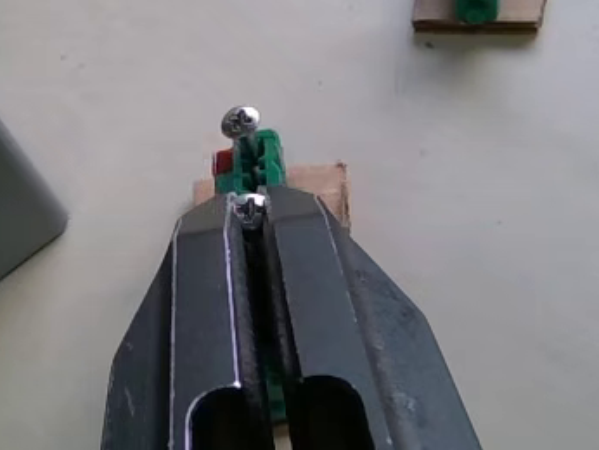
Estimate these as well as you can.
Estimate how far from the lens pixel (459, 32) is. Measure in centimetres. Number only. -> 15.6
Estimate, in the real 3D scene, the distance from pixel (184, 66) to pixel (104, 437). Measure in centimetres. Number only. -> 11.4
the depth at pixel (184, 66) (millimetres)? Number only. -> 161
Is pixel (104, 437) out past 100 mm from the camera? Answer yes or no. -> No
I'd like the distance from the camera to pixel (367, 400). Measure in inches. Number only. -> 2.5
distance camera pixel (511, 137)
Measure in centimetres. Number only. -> 14.0
